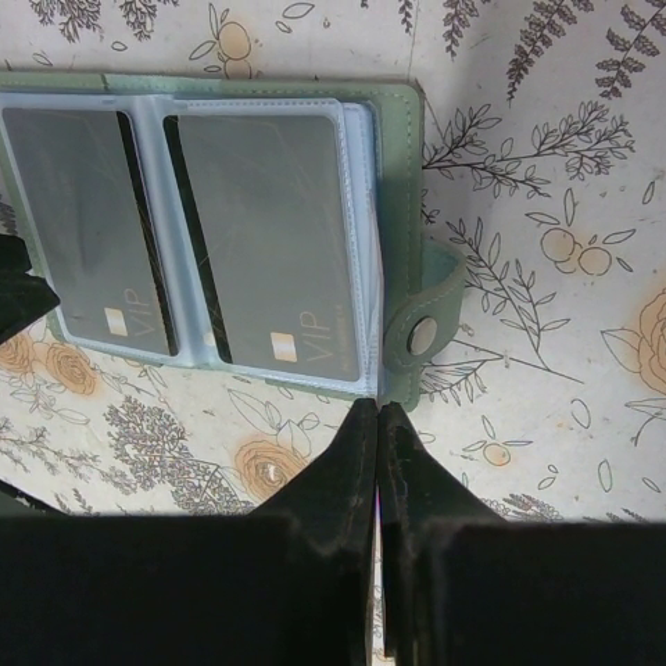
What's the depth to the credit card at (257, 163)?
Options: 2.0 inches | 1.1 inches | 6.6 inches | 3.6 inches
6.6 inches
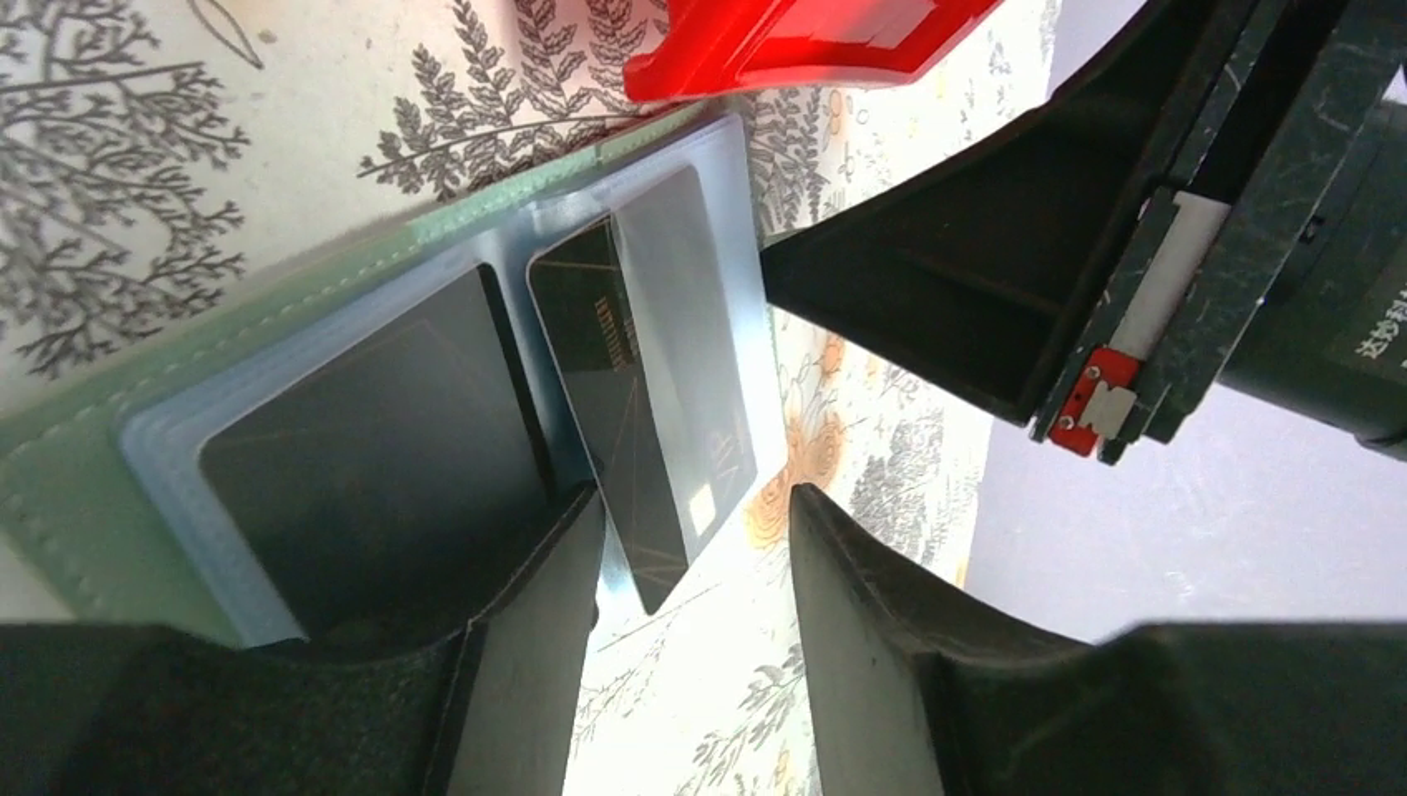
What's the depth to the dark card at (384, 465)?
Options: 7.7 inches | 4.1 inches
4.1 inches
